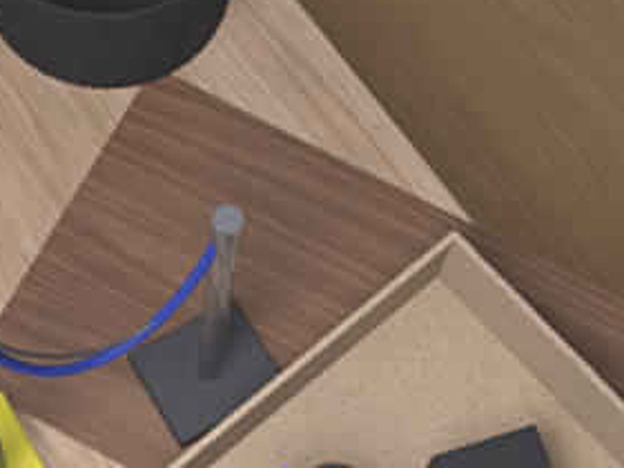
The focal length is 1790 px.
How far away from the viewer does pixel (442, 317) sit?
Estimated at 1.31m.
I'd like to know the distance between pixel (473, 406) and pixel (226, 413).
Estimated: 0.18m.
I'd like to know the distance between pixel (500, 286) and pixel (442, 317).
0.08m or so.
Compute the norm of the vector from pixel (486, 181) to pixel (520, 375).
0.76m or so.
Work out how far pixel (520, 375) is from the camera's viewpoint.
It's roughly 1.30m from the lens.
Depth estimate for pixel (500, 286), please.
Around 1.25m.
